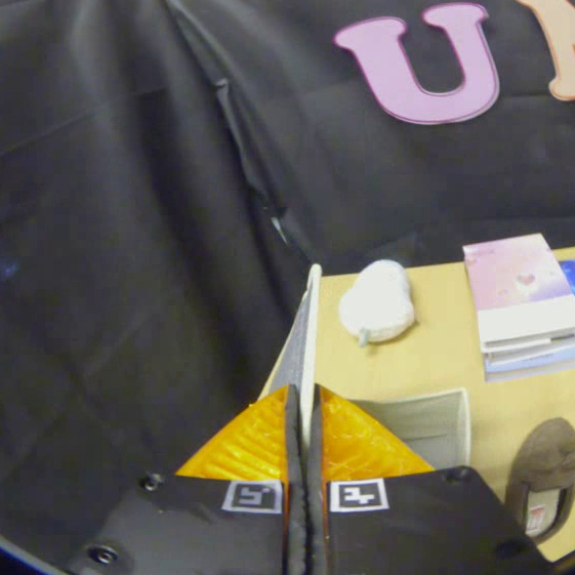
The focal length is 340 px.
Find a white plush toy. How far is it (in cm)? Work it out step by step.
Pixel: (377, 302)
Edge pixels: (338, 311), (411, 294)
Span in the image = √((411 - 338)² + (311 - 294)²) = 75 px
Real span ≈ 13.4 cm
Depth = focal length × real span / span in the image = 340 × 13.4 / 75 = 60.7 cm
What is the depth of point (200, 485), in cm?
6.2
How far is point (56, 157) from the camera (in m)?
0.40
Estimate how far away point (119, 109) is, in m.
0.47
